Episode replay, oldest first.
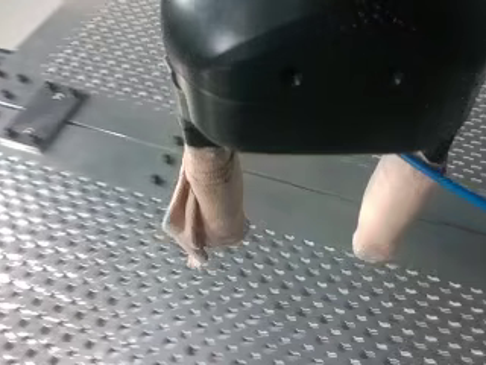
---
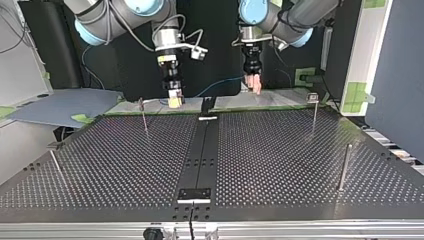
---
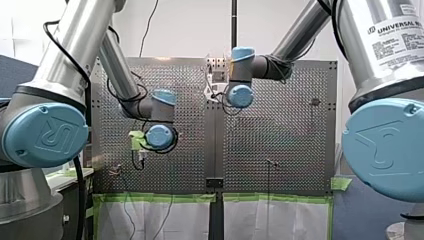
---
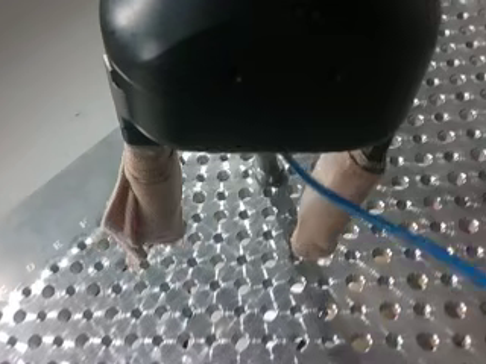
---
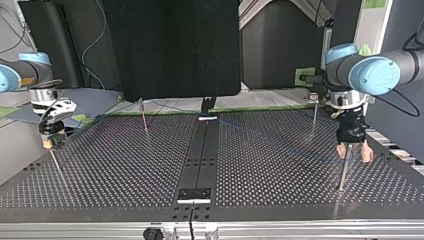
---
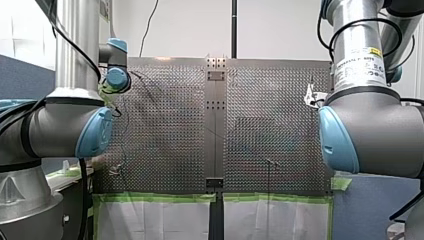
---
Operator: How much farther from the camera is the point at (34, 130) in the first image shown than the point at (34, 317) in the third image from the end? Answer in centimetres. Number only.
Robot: 27.5
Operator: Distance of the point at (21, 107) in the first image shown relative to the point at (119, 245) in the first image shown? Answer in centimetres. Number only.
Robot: 22.8
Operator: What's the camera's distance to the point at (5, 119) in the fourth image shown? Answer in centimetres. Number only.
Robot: 140.2
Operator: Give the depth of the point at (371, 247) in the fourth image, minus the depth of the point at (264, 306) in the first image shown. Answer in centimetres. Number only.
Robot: -16.6
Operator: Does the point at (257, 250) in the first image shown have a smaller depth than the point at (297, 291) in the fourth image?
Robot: No.
